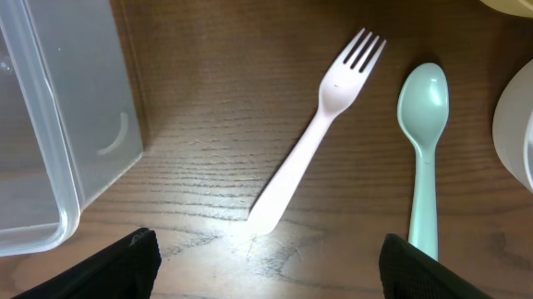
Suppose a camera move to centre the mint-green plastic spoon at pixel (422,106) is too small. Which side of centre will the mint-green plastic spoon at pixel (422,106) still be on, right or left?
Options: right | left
right
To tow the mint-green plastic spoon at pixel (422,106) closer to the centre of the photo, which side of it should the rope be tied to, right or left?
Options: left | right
left
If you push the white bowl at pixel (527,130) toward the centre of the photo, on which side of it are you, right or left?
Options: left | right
right
